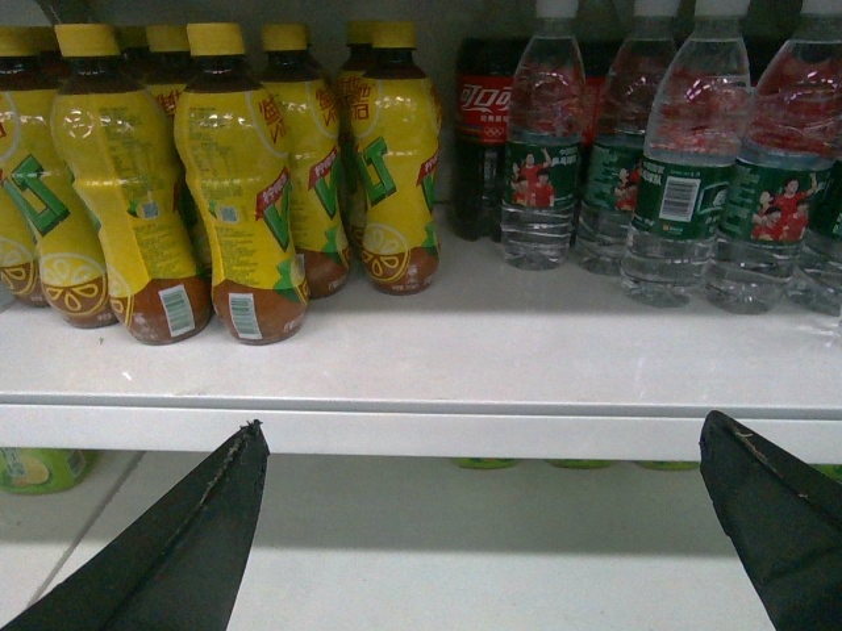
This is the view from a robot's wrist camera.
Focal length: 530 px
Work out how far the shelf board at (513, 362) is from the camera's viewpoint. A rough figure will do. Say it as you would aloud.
Fifteen inches
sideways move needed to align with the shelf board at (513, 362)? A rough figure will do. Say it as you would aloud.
Right by two inches
